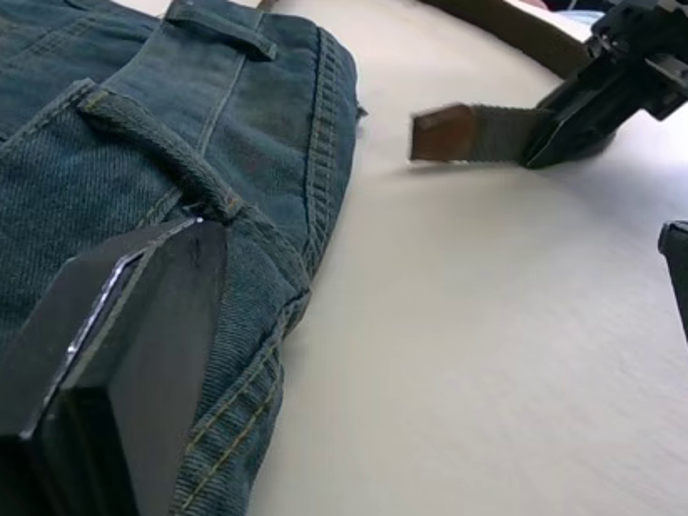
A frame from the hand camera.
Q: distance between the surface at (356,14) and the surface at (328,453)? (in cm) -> 38.1
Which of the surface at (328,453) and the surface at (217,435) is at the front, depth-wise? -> surface at (217,435)
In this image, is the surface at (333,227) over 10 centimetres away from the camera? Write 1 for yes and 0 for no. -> 1
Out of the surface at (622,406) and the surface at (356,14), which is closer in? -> surface at (622,406)
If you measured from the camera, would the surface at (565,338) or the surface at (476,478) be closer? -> surface at (476,478)
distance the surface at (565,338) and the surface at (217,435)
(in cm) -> 14.5
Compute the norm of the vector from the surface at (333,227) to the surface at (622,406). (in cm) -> 11.7
